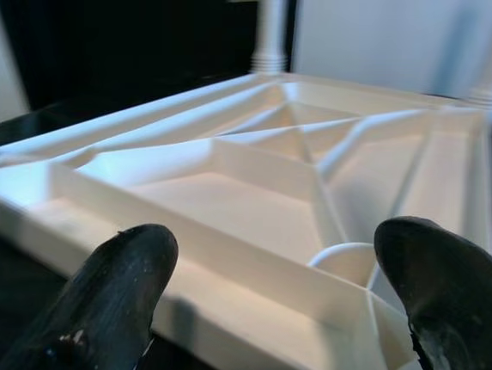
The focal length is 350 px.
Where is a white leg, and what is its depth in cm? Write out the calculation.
Location: (269, 58)
Edge pixels: (257, 37), (283, 37)
Span in the image = 283 - 257 = 26 px
Physical span ≈ 4.1 cm
Distance from the camera = focal length · physical span / span in the image = 350 · 4.1 / 26 = 55.2 cm
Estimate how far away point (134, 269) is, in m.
0.075
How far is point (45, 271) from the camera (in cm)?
19.0
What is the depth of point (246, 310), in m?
0.155
